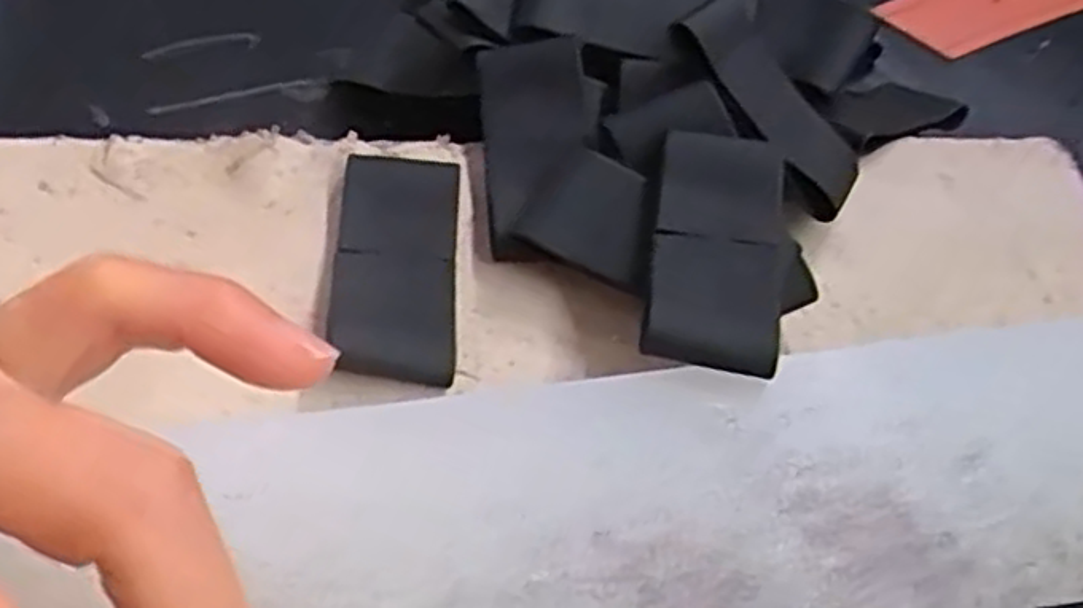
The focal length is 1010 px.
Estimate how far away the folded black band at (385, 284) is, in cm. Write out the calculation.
Opposite edges: (407, 159), (388, 379)
Actual size ~ 4.9 cm
Apparent size = sqrt((407 - 388)**2 + (379 - 159)**2) = 221 px
Distance = focal length * actual size / apparent size = 1010 * 4.9 / 221 = 22.4 cm
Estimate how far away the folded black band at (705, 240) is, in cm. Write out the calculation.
Opposite edges: (738, 137), (709, 367)
Actual size ~ 4.9 cm
Apparent size = sqrt((738 - 709)**2 + (367 - 137)**2) = 232 px
Distance = focal length * actual size / apparent size = 1010 * 4.9 / 232 = 21.3 cm
